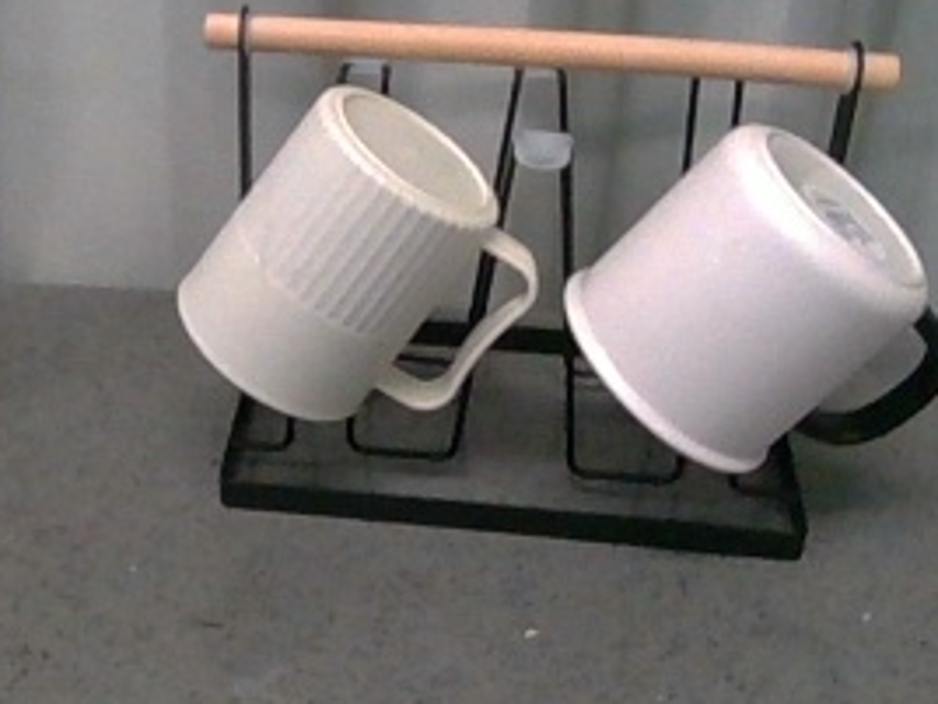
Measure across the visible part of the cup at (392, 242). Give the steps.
Actual size ≈ 11.1 cm
Endpoints: (271, 403), (461, 152)
Size in the image = √((461 − 271)² + (403 − 152)²) = 315 px
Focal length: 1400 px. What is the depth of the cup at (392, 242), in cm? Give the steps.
Depth = focal length × actual size / size in the image = 1400 × 11.1 / 315 = 49.3 cm
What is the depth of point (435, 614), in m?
0.499
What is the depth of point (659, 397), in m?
0.469
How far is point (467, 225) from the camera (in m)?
0.465
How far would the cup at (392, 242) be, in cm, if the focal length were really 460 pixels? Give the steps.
Depth = focal length × actual size / size in the image = 460 × 11.1 / 315 = 16.2 cm
